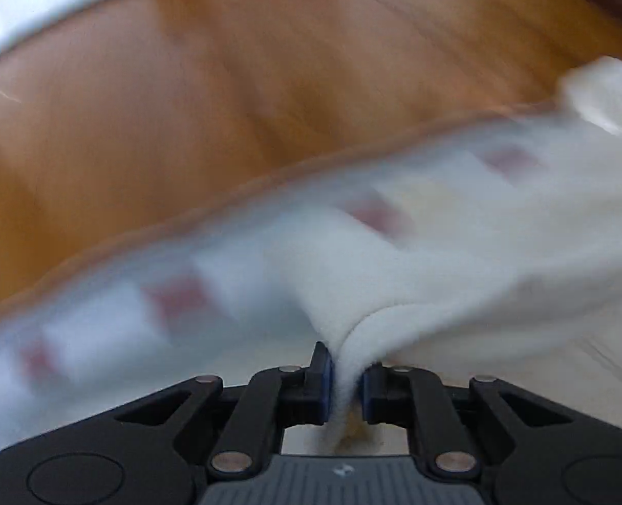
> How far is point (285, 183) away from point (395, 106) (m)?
around 0.202 m
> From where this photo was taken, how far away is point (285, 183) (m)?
around 0.453 m
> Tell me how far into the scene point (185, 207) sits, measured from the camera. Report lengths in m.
around 0.453 m
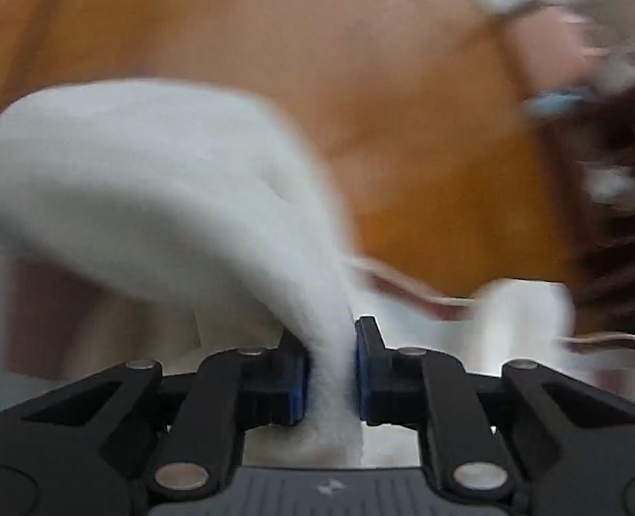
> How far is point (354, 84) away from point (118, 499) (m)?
around 0.518 m
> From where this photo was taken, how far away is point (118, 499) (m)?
around 0.057 m
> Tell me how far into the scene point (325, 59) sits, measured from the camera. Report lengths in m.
around 0.493 m
